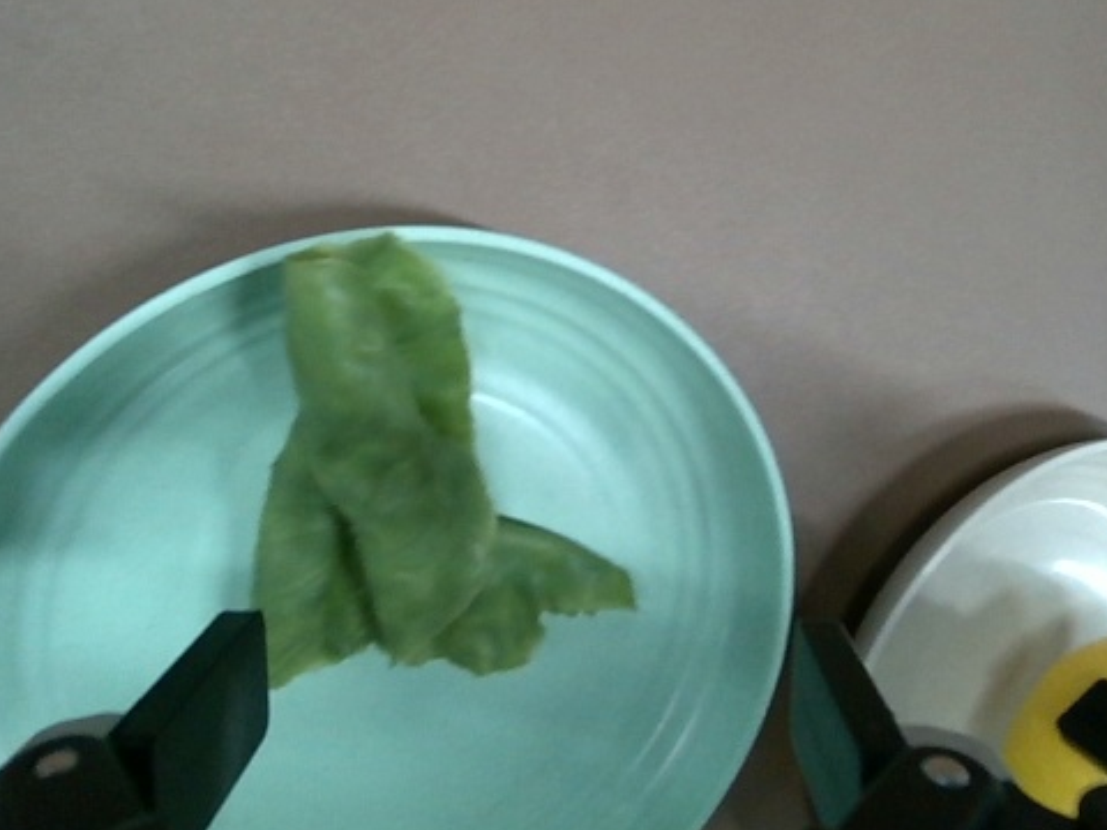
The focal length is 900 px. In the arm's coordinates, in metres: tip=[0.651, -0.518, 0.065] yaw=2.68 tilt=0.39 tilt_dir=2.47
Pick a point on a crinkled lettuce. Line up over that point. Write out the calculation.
Crinkled lettuce: at (388, 549)
Going straight down, the gripper lands at: (472, 568)
Error right in the picture ≈ -0.019 m
Error up in the picture ≈ 0.009 m
Picture right, in the arm's axes = (cos(yaw), sin(yaw)) = (cos(2.68), sin(2.68)) = (-0.895, 0.445)
Picture up, in the arm's axes = (-sin(yaw), cos(yaw)) = (-0.445, -0.895)
Move = error right · picture right + error up · picture up = -0.019 · (-0.895, 0.445) + 0.009 · (-0.445, -0.895) = (0.013, -0.017) m
Goal = tip + move = (0.651, -0.518) + (0.013, -0.017) = (0.664, -0.535) m
Length of the move = √(0.013² + (-0.017)²) = 0.021 m
Lined up before the move (within 0.02 m)? 0.021 ≥ 0.02, so no
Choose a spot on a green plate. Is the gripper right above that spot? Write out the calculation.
Green plate: at (91, 542)
Going straight down, the gripper lands at: (472, 568)
Error right in the picture ≈ -0.078 m
Error up in the picture ≈ 0.015 m
Picture right, in the arm's axes = (cos(yaw), sin(yaw)) = (cos(2.68), sin(2.68)) = (-0.895, 0.445)
Picture up, in the arm's axes = (-sin(yaw), cos(yaw)) = (-0.445, -0.895)
Move = error right · picture right + error up · picture up = -0.078 · (-0.895, 0.445) + 0.015 · (-0.445, -0.895) = (0.063, -0.048) m
Goal = tip + move = (0.651, -0.518) + (0.063, -0.048) = (0.714, -0.566) m
Length of the move = √(0.063² + (-0.048)²) = 0.079 m
Lined up (within 0.02 m)? 0.079 ≥ 0.02, so no
